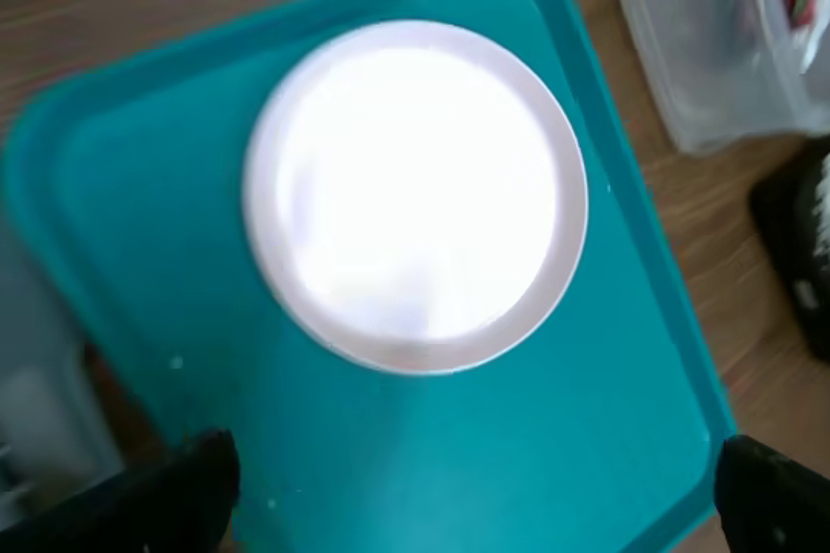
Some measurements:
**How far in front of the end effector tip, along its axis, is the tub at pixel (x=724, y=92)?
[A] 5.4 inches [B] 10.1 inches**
[B] 10.1 inches

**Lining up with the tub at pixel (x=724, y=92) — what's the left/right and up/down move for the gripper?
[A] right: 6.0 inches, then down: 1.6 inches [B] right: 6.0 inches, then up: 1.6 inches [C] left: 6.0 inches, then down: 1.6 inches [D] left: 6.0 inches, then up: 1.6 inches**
[B] right: 6.0 inches, then up: 1.6 inches

